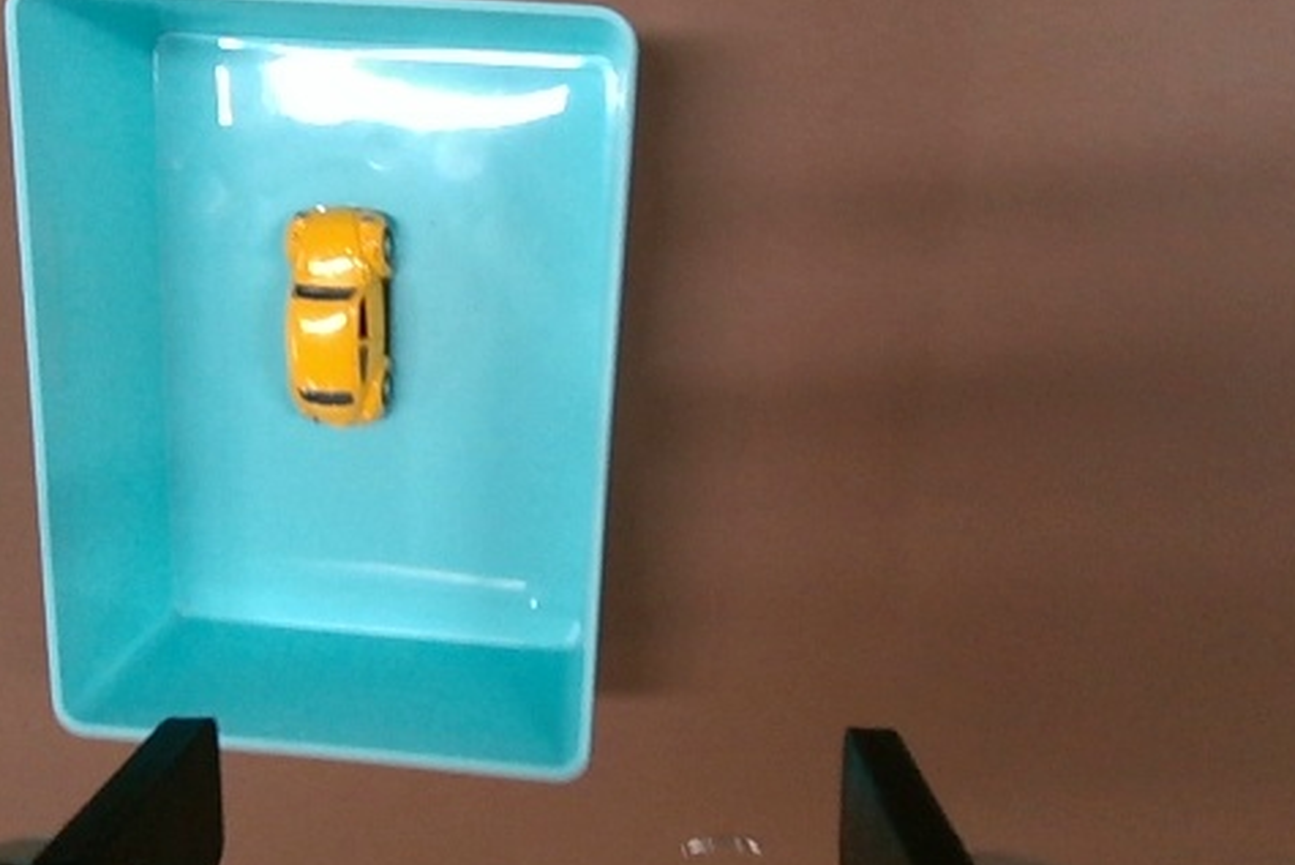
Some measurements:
Q: How wide do my fingers need to spread to hold the yellow beetle car located at (339, 246)? Give it in mm. Tell me briefly.
A: roughly 45 millimetres
Q: Tell me how long the yellow beetle car located at (339, 246) is, end to end. Give it in mm. Tell me briefly.
A: About 101 millimetres, I think.
Q: Depth reading at the yellow beetle car located at (339, 246)? Give it in mm. Answer in a sentence.
A: Its depth is about 485 millimetres.
Q: So how far away from us is the turquoise rectangular plastic bin located at (363, 593) in this picture? Give it in mm. Tell me briefly.
A: 557 millimetres, roughly.
